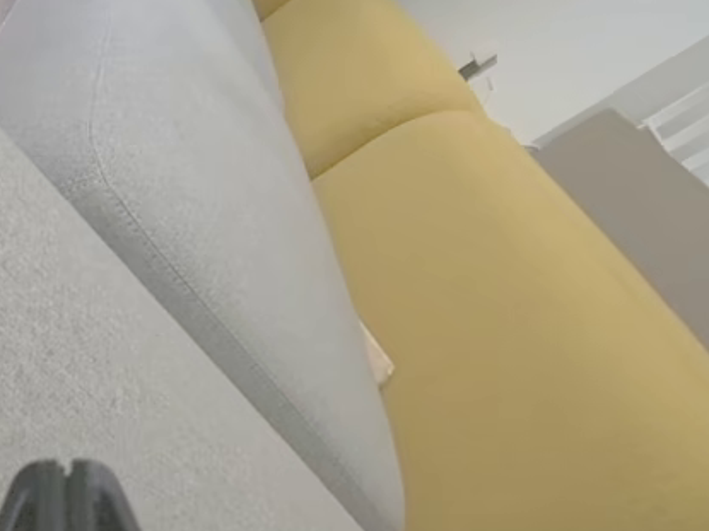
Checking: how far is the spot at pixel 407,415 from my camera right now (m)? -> 1.112
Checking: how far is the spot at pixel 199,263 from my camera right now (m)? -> 0.692
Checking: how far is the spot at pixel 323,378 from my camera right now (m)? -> 0.819
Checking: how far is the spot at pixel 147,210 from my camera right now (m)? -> 0.658
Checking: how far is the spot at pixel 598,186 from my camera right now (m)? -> 1.902
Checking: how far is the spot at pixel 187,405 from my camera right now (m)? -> 0.380
